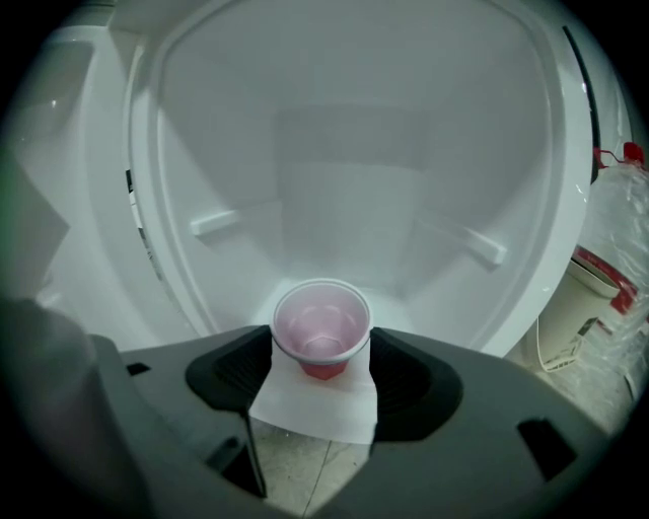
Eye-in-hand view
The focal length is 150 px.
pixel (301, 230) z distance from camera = 28.9 centimetres
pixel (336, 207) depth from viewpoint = 25.9 centimetres
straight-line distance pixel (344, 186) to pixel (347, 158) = 4.5 centimetres
